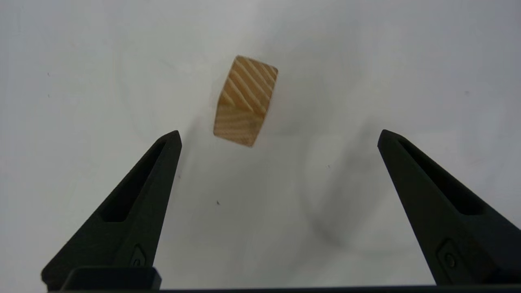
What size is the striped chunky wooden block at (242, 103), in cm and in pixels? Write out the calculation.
True size: about 4.7 cm
Opposite edges: (231, 140), (257, 61)
Size in pixels = sqrt((257 - 231)^2 + (140 - 61)^2) = 83 px
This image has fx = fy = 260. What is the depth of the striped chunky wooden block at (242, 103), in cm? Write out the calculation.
Depth = focal length * true size / size in pixels = 260 * 4.7 / 83 = 14.7 cm
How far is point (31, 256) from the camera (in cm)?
17.6
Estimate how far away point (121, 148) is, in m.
0.16
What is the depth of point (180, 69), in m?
0.15
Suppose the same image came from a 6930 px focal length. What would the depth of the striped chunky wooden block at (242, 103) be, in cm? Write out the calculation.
Depth = focal length * true size / size in pixels = 6930 * 4.7 / 83 = 392.4 cm
